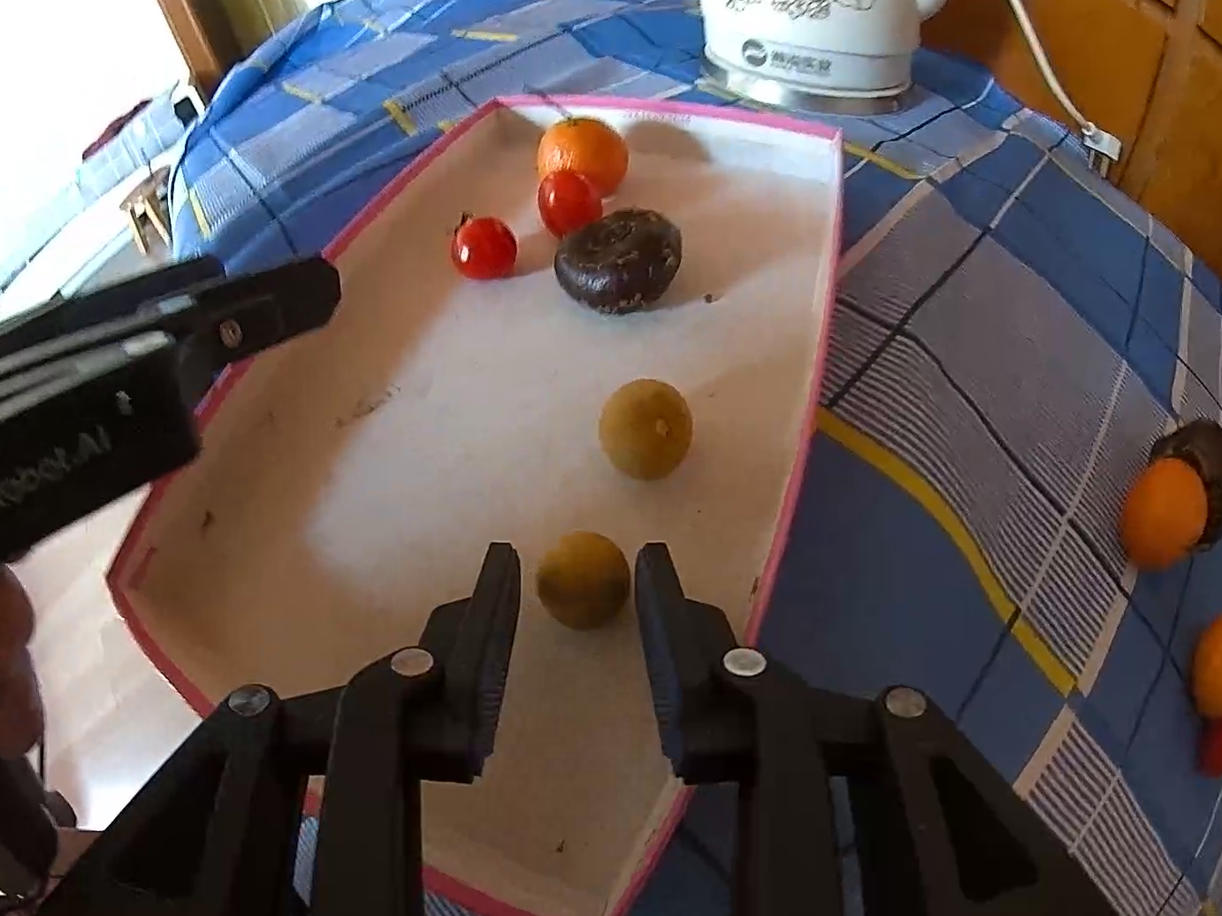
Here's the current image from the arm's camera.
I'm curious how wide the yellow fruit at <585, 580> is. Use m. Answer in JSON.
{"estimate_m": 0.023}
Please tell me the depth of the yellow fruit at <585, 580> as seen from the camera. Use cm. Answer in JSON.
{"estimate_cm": 12.2}
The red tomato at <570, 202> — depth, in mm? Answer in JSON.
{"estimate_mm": 202}
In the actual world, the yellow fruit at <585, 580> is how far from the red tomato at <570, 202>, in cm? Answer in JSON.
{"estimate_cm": 14.6}
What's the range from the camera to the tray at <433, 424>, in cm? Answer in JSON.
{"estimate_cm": 17.7}
